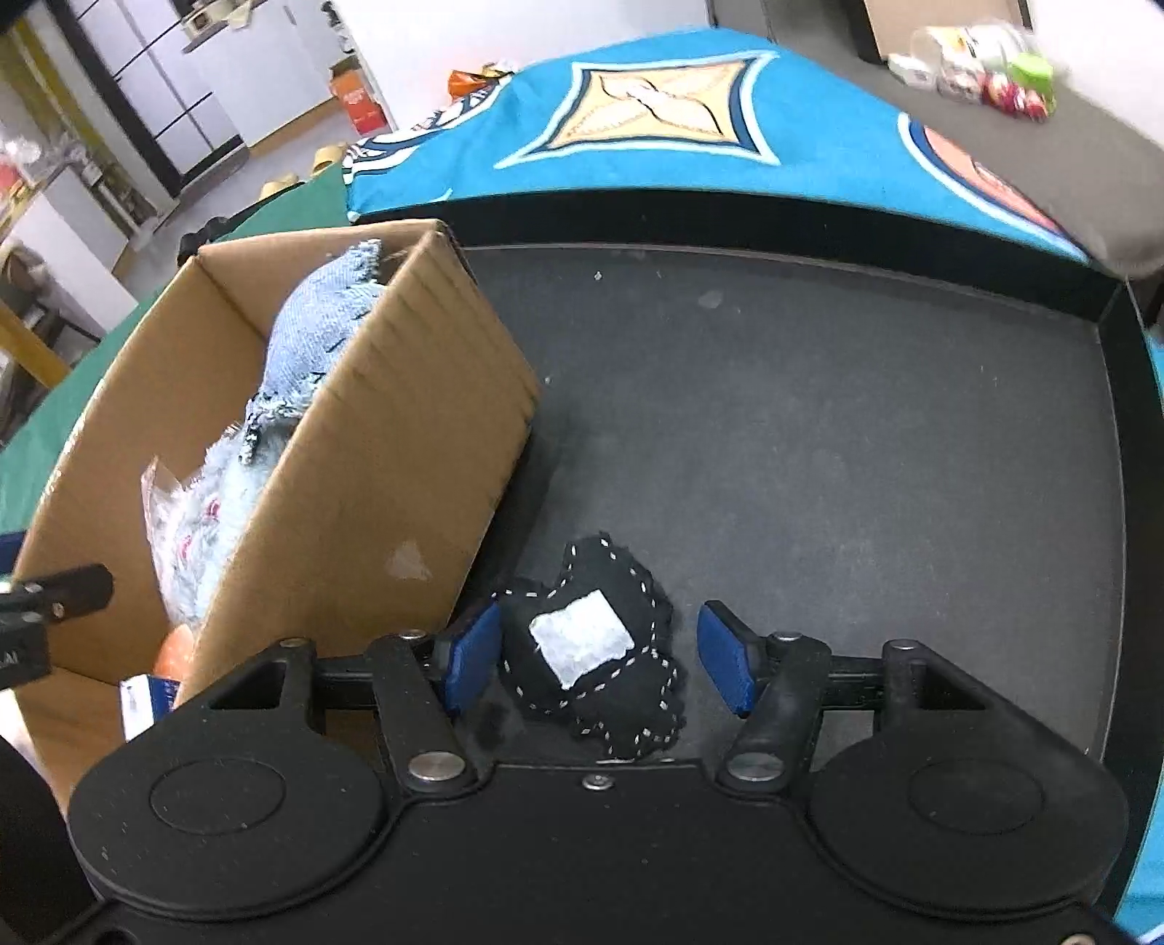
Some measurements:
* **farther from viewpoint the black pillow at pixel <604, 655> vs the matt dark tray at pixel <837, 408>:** The matt dark tray.
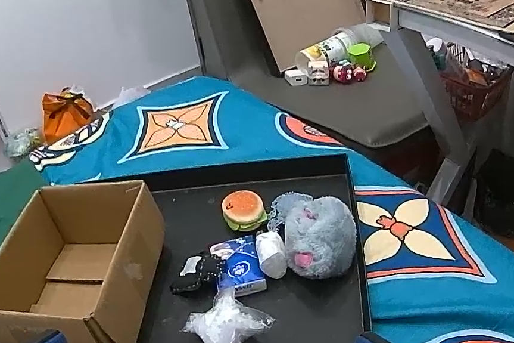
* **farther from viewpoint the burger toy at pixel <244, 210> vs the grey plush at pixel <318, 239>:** The burger toy.
